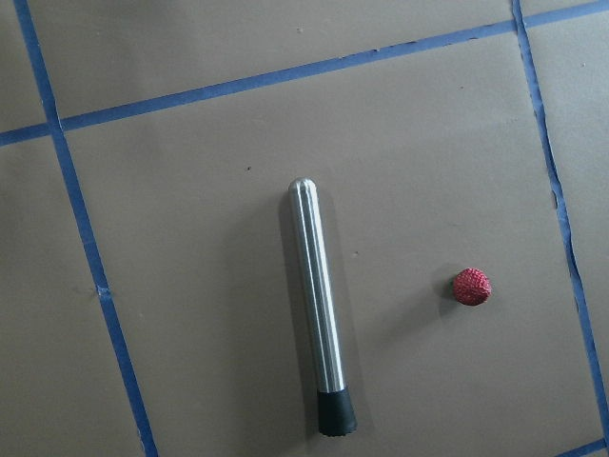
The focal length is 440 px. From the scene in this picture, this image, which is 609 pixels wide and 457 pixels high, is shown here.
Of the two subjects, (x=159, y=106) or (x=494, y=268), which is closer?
(x=159, y=106)

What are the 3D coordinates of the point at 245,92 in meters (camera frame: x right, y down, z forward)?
(-0.049, -0.113, 0.363)

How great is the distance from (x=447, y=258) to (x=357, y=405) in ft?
0.492

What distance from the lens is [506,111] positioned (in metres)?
0.394

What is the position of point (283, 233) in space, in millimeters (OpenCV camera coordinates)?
(-18, 2, 370)

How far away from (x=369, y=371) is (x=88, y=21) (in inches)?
14.40

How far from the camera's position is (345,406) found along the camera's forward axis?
0.357 metres

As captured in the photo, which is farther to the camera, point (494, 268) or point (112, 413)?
point (494, 268)

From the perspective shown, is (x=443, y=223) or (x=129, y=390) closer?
(x=129, y=390)

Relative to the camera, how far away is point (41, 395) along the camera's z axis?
347 millimetres

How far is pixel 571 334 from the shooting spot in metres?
0.408

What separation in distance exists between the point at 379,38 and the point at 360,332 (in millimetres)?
252

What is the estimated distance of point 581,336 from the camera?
0.410 metres

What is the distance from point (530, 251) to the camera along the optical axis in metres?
0.401

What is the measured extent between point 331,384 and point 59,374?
0.708 feet

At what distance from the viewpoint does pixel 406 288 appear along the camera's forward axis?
1.266 ft

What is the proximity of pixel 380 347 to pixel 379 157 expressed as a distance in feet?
0.540

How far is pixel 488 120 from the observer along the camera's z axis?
39.2 cm

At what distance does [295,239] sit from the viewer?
37.1cm

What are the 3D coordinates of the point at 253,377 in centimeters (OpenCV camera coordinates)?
(-4.3, 12.2, 37.0)

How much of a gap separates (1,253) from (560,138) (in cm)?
48.2
